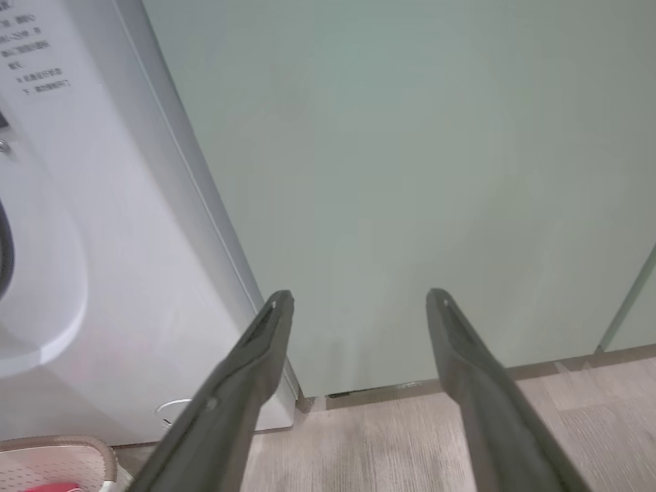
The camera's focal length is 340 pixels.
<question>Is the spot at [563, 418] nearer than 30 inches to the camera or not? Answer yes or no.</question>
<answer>Yes</answer>
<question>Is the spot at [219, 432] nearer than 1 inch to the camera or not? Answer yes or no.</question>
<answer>No</answer>
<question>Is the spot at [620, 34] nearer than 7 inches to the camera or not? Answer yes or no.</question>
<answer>No</answer>
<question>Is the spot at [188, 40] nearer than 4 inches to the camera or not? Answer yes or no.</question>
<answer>No</answer>
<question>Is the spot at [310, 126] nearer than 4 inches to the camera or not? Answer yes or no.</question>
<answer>No</answer>
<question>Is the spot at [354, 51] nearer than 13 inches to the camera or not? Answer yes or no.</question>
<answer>Yes</answer>
